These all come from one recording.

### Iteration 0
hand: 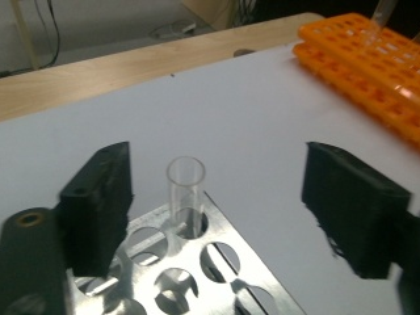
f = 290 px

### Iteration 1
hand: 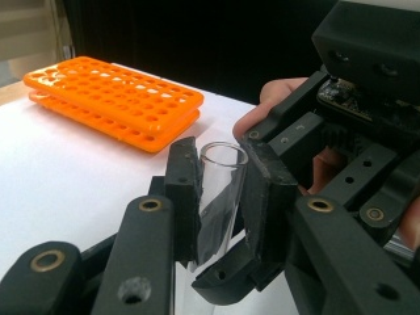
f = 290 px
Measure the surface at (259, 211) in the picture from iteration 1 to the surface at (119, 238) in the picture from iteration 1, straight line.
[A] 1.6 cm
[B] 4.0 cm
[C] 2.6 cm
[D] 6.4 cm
B
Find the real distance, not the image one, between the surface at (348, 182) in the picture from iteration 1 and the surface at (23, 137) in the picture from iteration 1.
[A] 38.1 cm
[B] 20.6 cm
A
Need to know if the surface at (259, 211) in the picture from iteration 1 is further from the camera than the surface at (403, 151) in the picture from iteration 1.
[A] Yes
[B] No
B
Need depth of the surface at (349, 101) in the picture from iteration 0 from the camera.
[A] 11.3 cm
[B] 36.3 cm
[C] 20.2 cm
B
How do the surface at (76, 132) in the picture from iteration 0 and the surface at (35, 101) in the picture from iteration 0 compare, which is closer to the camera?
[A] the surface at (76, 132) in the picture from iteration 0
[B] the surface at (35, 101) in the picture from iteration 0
A
